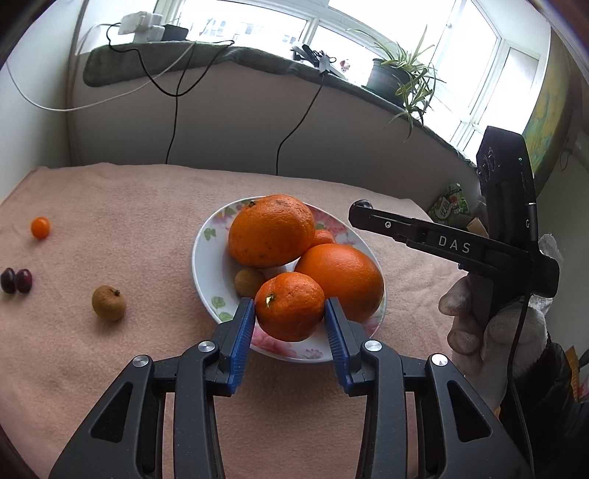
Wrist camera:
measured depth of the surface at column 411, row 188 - 0.68 metres
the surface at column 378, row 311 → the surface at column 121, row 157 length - 0.52 metres
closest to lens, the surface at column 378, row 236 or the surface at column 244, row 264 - The surface at column 244, row 264
